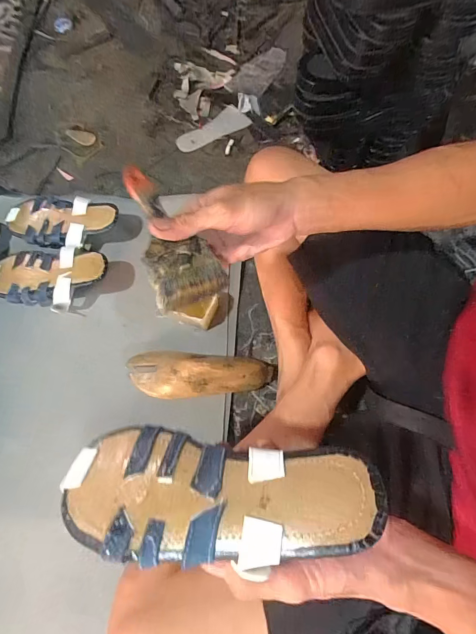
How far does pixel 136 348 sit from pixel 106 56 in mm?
799

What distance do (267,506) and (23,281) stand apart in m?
0.58

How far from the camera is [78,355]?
2.070ft

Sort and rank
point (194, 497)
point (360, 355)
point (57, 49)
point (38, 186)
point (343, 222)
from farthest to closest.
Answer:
point (57, 49)
point (38, 186)
point (360, 355)
point (343, 222)
point (194, 497)

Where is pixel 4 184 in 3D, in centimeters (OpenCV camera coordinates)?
(-52.2, -29.7, 77.9)

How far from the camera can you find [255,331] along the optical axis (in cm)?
64.4

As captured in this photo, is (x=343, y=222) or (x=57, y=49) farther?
(x=57, y=49)

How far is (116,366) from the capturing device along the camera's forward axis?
0.63 metres

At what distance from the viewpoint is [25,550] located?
500 millimetres

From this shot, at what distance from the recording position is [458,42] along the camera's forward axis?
51.2cm

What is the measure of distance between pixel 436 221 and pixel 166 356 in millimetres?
431

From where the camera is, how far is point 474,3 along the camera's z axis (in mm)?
461

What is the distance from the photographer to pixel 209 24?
0.93 meters

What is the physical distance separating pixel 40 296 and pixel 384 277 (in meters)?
0.57

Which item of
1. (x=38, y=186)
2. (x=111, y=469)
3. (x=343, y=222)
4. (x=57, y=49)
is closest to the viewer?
(x=111, y=469)

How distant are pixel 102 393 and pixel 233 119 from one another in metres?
0.68

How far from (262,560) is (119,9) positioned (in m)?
1.36

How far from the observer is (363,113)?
601mm

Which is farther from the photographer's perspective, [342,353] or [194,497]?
[342,353]

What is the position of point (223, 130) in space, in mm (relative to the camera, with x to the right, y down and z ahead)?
(-34, -437, 817)

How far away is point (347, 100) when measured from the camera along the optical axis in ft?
1.88

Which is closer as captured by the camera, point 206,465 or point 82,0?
point 206,465

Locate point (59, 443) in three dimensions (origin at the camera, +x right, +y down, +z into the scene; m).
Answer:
(-0.292, 0.207, 0.568)
